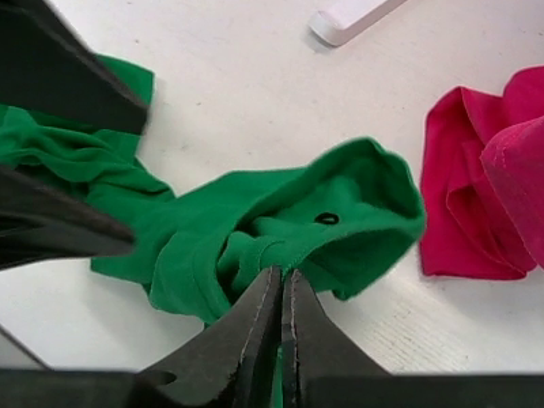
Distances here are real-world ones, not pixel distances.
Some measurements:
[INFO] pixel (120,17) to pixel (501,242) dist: 407 millimetres.
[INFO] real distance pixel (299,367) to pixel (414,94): 428 millimetres.
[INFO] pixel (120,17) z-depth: 531 millimetres.
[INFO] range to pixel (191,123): 480 millimetres.
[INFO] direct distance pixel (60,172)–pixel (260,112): 174 millimetres.
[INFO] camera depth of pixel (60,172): 404 millimetres.
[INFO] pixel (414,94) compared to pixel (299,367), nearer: Pixel (299,367).
